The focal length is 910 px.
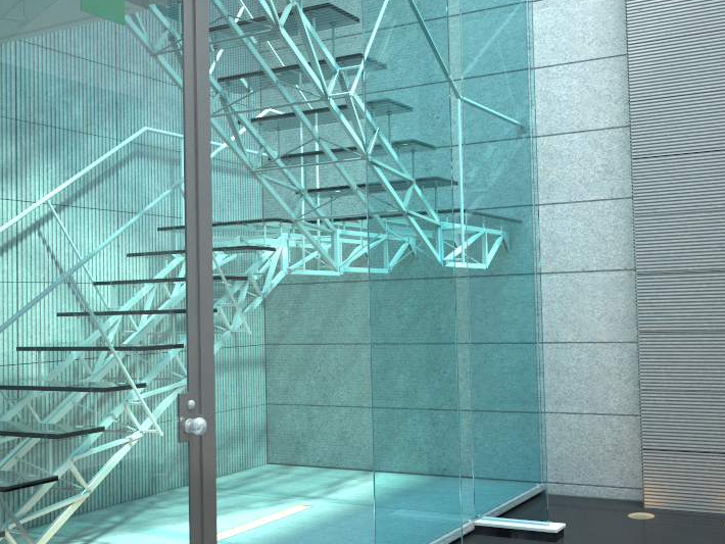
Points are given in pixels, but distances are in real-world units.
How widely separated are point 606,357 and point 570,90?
155 centimetres

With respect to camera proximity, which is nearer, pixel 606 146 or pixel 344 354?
pixel 344 354

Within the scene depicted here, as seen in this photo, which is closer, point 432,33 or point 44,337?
point 44,337

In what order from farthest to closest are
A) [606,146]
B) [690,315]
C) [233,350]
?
1. [606,146]
2. [690,315]
3. [233,350]

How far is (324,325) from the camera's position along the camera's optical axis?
334cm

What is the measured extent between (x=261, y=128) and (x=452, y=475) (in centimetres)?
147

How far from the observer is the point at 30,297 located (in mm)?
2262

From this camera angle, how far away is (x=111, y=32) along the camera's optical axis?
2522mm

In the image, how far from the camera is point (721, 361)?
452 centimetres

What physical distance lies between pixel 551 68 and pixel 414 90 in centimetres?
197

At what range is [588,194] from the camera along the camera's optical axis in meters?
5.08

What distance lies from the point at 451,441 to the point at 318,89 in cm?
141

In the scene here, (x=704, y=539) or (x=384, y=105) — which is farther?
(x=704, y=539)

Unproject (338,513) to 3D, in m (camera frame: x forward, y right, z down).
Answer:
(3.37, -0.09, 0.90)

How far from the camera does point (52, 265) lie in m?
2.32

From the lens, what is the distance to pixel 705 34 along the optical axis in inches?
181

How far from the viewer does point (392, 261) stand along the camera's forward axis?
11.7ft

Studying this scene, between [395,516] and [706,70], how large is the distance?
2803 mm

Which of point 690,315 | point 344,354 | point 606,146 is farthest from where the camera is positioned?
point 606,146

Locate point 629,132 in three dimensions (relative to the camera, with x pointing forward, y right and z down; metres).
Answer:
(4.97, 1.49, -0.78)

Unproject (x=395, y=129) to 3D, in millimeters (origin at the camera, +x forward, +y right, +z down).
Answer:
(3574, 132, -565)

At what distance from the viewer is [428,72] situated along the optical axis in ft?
11.5

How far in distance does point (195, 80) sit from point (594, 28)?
304 centimetres
